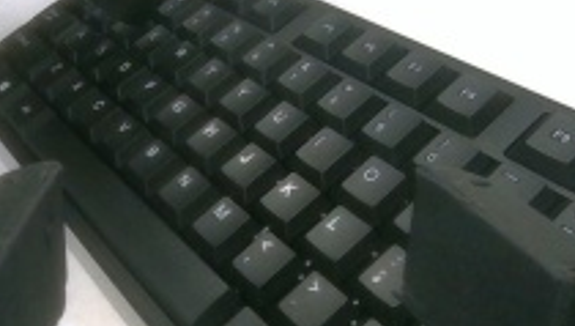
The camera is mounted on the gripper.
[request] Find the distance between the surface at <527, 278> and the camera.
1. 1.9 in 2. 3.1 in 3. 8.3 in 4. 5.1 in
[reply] 2
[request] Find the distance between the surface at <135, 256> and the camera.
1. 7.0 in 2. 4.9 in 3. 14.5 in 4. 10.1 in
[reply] 1
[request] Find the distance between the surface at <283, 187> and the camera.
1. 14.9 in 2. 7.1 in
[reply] 2
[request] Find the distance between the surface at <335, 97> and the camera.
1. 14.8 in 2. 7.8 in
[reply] 2
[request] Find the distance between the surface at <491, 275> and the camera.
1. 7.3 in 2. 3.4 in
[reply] 2
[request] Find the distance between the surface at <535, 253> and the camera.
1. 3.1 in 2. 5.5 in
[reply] 1
